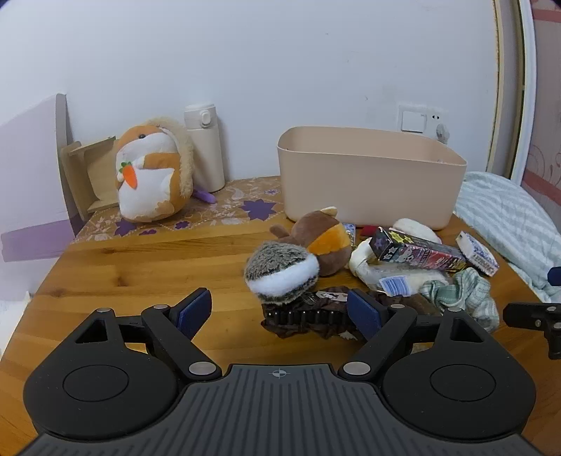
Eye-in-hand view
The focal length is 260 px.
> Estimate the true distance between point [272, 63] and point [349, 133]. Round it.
About 21 centimetres
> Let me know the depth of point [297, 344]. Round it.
About 22 centimetres
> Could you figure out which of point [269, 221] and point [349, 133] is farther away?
Point [349, 133]
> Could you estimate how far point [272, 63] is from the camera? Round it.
About 45 centimetres
